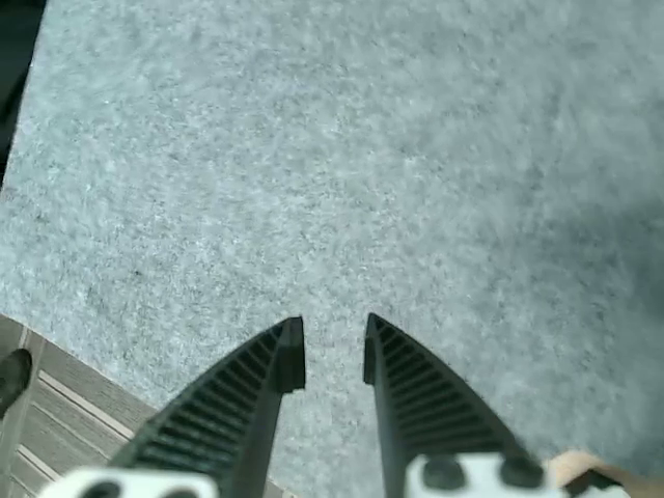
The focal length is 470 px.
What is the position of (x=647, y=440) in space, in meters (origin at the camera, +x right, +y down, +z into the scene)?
(0.133, 0.080, 0.196)

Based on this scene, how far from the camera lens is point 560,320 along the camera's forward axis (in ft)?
0.695

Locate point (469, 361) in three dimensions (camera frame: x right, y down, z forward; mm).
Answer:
(68, 54, 228)

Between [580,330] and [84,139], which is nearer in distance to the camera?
[580,330]

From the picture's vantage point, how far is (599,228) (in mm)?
208

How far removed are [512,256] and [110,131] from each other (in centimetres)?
27.9

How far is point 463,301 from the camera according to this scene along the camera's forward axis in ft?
0.755

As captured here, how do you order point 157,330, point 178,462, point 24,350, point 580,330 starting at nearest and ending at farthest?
point 178,462 → point 580,330 → point 157,330 → point 24,350

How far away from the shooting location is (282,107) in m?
0.276

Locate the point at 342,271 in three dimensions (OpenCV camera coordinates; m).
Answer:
(0.007, 0.012, 0.257)

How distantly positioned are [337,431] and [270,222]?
0.123 m

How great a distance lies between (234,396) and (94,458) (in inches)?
54.37

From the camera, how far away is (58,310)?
34.4 centimetres

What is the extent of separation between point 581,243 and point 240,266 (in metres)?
0.183

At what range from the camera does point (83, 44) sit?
34.7 cm

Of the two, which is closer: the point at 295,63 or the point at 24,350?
the point at 295,63

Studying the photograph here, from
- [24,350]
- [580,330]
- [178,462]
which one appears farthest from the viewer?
[24,350]

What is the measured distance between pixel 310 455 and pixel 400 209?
144mm

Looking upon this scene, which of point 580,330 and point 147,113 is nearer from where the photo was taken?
point 580,330

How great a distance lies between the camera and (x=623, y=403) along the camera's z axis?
0.656 feet

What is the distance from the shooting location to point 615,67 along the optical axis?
208mm

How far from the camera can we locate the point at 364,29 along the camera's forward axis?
25.7cm

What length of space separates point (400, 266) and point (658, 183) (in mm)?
118
